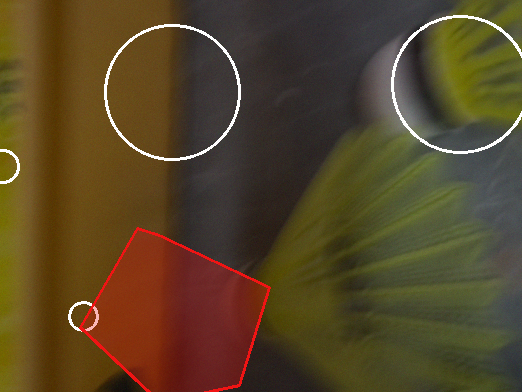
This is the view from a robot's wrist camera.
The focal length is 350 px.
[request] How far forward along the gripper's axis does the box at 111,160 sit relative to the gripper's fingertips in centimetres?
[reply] 4.5
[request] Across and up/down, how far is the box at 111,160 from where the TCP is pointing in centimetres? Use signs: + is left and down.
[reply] [6.1, -4.4]
